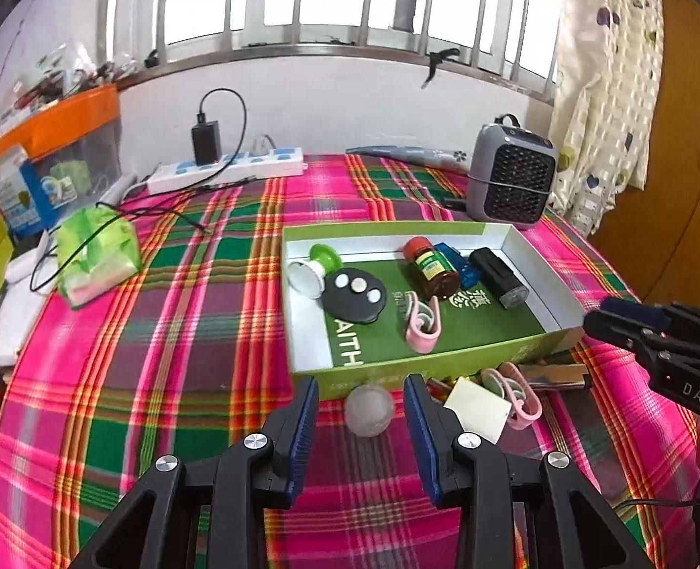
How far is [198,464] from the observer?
0.067 m

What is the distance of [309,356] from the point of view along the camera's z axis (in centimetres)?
19.5

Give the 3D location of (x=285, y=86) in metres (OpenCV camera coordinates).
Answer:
(-0.133, -0.406, 0.513)

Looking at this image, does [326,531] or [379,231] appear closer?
[326,531]

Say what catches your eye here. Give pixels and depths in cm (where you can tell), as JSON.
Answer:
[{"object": "barred window", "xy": [310, 6]}, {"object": "plaid tablecloth", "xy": [188, 339], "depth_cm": 20.0}]

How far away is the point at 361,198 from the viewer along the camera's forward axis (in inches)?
14.94

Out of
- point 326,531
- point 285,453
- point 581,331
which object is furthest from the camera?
point 581,331

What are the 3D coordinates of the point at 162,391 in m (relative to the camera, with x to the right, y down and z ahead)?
(-0.127, 0.070, 0.166)

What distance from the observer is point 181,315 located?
0.716ft

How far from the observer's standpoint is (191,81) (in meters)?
0.445

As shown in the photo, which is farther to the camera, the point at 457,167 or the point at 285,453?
the point at 457,167

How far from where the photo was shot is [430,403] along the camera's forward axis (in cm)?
9.4

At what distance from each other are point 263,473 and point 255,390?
0.376 feet

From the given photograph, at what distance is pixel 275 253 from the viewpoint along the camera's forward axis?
0.916 feet

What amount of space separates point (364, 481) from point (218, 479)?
0.107 meters

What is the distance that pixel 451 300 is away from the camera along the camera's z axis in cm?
24.5

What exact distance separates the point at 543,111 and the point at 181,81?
0.910 m

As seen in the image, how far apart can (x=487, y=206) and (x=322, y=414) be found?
0.298 meters
